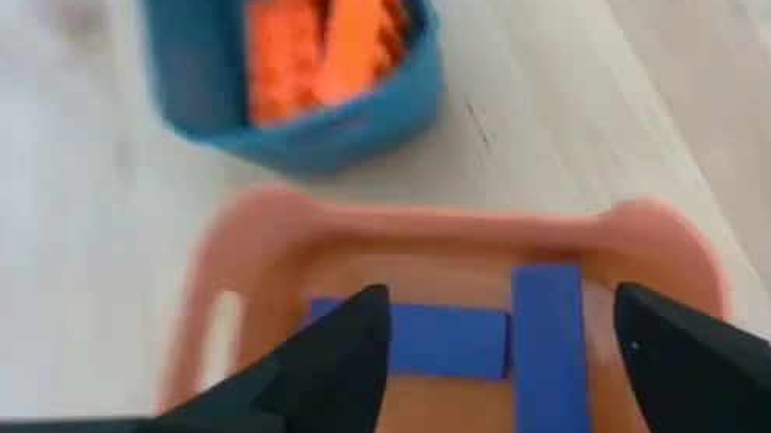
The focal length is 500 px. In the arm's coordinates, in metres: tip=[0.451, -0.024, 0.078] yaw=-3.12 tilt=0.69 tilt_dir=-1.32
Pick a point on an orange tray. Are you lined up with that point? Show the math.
Orange tray: at (647, 246)
Where the gripper would land, going straight down: (525, 329)
Error right in the picture ≈ 0.040 m
Error up in the picture ≈ 0.024 m
Picture right, in the arm's axes = (cos(yaw), sin(yaw)) = (cos(-3.12), sin(-3.12)) = (-1.000, -0.022)
Picture up, in the arm's axes = (-sin(yaw), cos(yaw)) = (0.022, -1.000)
Move = error right × picture right + error up × picture up = 0.040 × (-1.000, -0.022) + 0.024 × (0.022, -1.000) = (-0.039, -0.025) m
Goal = tip + move = (0.451, -0.024) + (-0.039, -0.025) = (0.412, -0.049) m
Length of the move = √((-0.039)² + (-0.025)²) = 0.046 m
Lined up (within 0.02 m)? 0.046 ≥ 0.02, so no
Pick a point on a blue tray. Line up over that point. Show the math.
Blue tray: at (352, 120)
Where the gripper would land, going straight down: (525, 329)
Error right in the picture ≈ -0.052 m
Error up in the picture ≈ 0.064 m
Picture right, in the arm's axes = (cos(yaw), sin(yaw)) = (cos(-3.12), sin(-3.12)) = (-1.000, -0.022)
Picture up, in the arm's axes = (-sin(yaw), cos(yaw)) = (0.022, -1.000)
Move = error right × picture right + error up × picture up = -0.052 × (-1.000, -0.022) + 0.064 × (0.022, -1.000) = (0.053, -0.063) m
Goal = tip + move = (0.451, -0.024) + (0.053, -0.063) = (0.504, -0.087) m
Length of the move = √(0.053² + (-0.063)²) = 0.082 m
Lined up before moving (within 0.02 m)? 0.082 ≥ 0.02, so no
